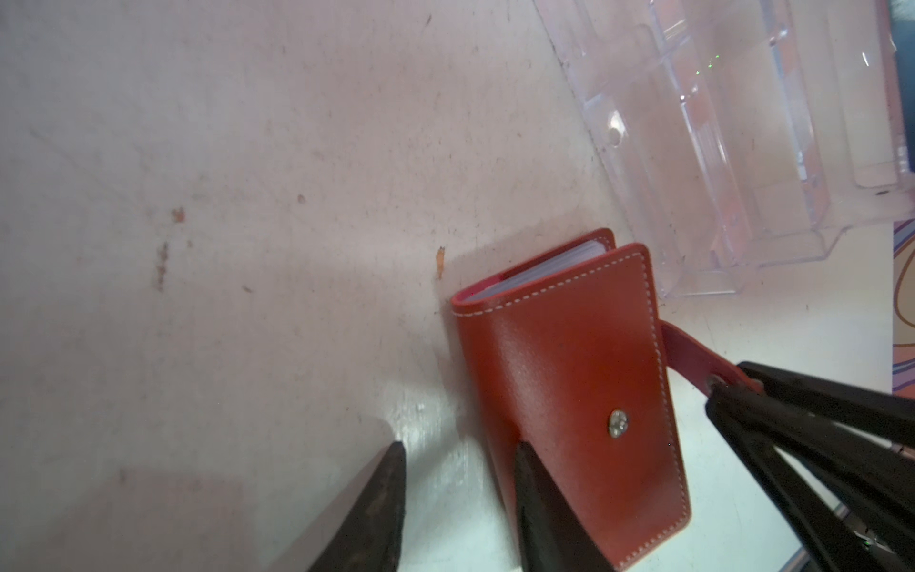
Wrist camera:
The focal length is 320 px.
1. Sideways distance, fingertips to the red leather card wallet at (570, 371)? Answer in a sentence.
I'd say 3.5 centimeters right.
2. tcp to the red leather card wallet at (570, 371) along the approach axis, how far
Answer in a sentence.
I'd say 1.6 centimeters.
3. What vertical jog, in the tool frame, puts the fingertips in line with the red leather card wallet at (570, 371)? Tell me briefly.
Around 1.9 centimeters up, I think.
